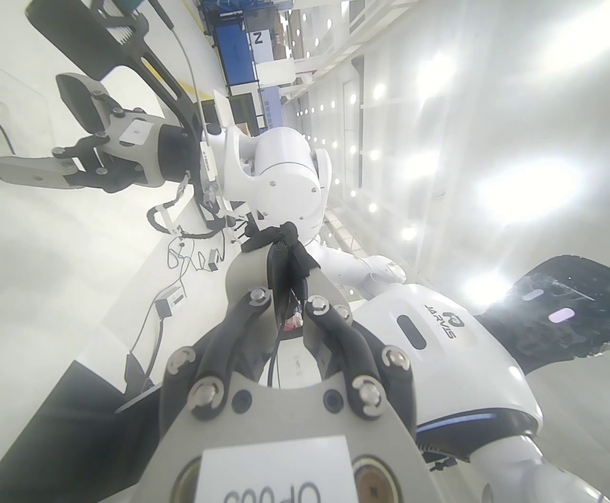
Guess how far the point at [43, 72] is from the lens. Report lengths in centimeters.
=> Approximately 29.5 centimeters.
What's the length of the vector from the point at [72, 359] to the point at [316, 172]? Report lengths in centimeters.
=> Around 36.6 centimeters, point to point.
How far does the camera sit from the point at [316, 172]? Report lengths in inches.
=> It's 9.5 inches away.
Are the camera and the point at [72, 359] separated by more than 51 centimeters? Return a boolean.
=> false
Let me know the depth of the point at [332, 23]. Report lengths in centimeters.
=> Looks like 519.5 centimeters.
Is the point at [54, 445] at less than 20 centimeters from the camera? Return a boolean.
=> false
